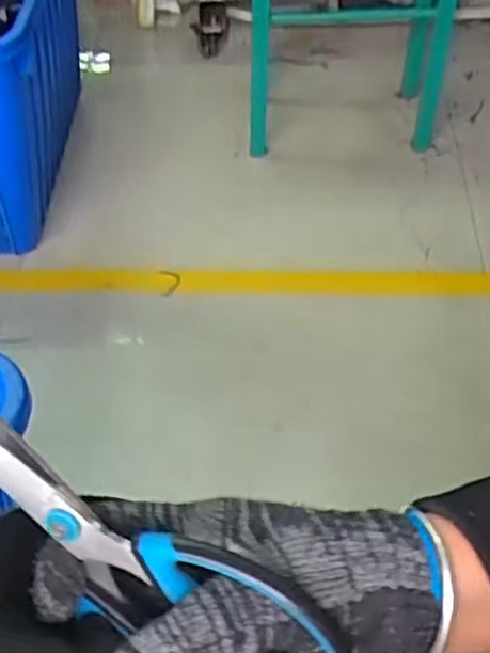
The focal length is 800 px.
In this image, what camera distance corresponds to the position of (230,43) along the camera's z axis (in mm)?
2135

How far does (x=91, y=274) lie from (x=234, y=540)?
118.2 cm

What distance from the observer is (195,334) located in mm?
1318

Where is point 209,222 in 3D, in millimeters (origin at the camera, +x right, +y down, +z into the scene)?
(-68, -184, 1544)

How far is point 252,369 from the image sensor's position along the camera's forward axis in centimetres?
127.1

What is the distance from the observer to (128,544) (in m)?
0.28

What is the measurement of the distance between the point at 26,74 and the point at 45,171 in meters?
0.20

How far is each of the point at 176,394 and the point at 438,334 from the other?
419 millimetres

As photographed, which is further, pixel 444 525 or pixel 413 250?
pixel 413 250

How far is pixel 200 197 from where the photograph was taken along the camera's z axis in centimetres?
162.3

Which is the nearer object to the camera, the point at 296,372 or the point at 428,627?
the point at 428,627

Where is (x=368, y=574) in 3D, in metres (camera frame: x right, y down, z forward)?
(0.045, 0.088, 0.280)

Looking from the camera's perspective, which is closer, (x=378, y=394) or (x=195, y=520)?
(x=195, y=520)

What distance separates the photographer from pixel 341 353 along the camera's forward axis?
1.29m

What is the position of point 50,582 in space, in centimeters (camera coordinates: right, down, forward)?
(-7.0, 9.2, 27.5)

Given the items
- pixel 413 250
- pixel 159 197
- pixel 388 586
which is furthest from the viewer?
pixel 159 197

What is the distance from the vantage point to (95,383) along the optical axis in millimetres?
1263

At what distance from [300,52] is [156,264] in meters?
0.84

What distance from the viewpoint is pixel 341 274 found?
1.42 metres

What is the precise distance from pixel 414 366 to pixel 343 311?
0.16 m

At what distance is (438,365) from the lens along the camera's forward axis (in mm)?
1269

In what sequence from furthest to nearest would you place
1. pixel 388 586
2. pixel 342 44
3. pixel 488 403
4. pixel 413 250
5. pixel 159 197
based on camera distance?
1. pixel 342 44
2. pixel 159 197
3. pixel 413 250
4. pixel 488 403
5. pixel 388 586

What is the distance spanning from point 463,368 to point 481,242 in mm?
329
